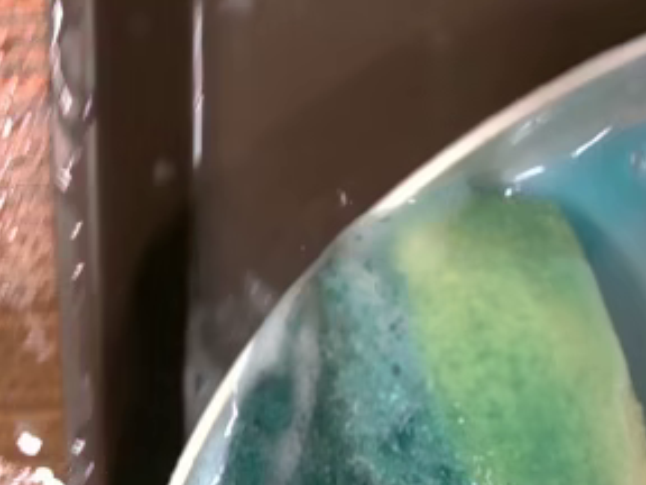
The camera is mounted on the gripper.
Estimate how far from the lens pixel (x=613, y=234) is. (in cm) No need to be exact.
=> 10cm.
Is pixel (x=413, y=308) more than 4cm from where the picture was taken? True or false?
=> True.
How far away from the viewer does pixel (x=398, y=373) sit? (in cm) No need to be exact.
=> 8cm.
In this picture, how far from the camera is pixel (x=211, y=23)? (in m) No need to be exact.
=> 0.09m.
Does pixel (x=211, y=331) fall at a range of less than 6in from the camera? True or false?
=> True.
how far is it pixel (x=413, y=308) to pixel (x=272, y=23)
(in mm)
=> 40mm.
